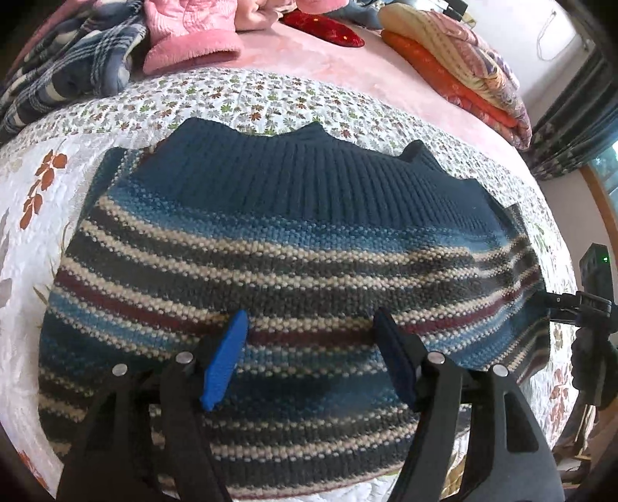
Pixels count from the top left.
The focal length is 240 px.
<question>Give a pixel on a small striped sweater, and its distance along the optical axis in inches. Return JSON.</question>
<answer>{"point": [278, 247], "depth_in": 5.4}</answer>
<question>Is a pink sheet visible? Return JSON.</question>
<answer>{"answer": true}</answer>
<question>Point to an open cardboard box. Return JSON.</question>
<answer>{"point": null}</answer>
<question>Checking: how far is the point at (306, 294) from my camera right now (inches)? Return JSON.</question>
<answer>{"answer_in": 5.0}</answer>
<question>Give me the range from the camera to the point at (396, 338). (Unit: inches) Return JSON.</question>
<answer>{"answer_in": 3.6}</answer>
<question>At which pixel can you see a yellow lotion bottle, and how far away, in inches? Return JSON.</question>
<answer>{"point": null, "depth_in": null}</answer>
